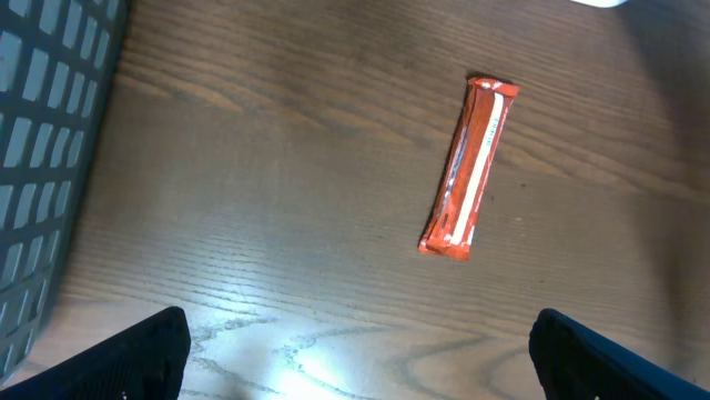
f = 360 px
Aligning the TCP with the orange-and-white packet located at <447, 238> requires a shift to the right.
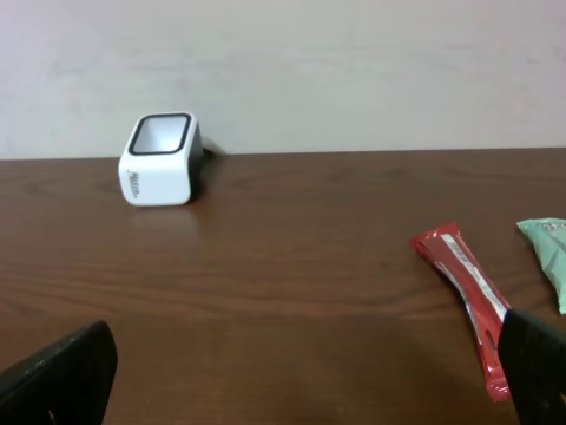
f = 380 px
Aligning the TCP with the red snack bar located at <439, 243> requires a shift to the right.
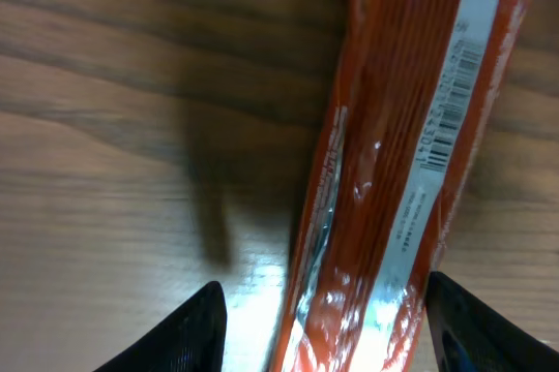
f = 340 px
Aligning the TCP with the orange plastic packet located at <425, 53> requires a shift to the right.
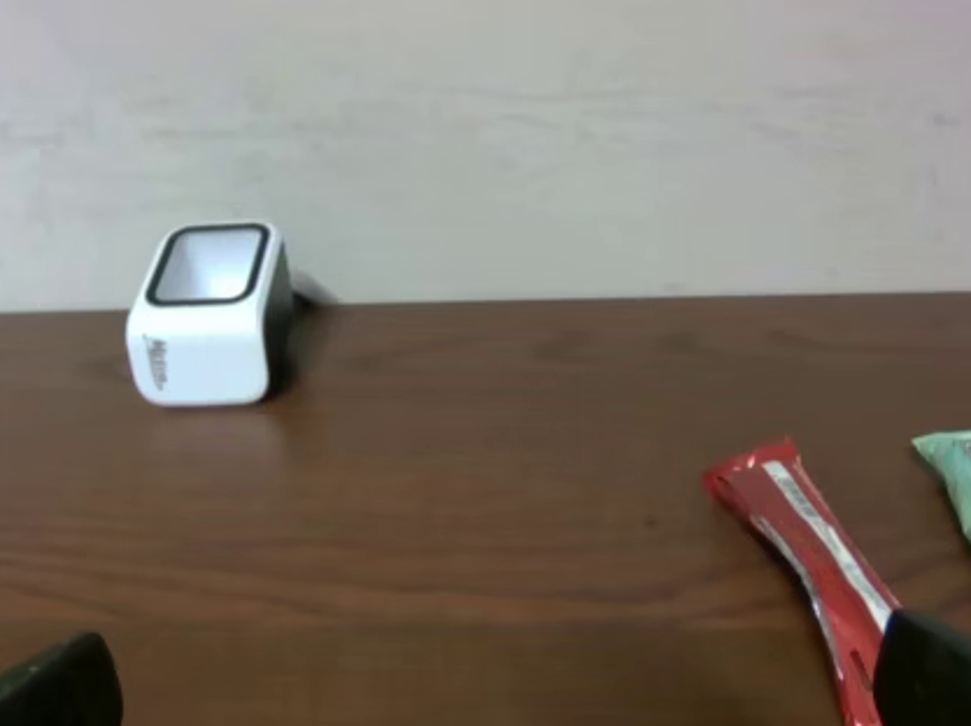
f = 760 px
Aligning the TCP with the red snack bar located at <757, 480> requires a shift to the right.
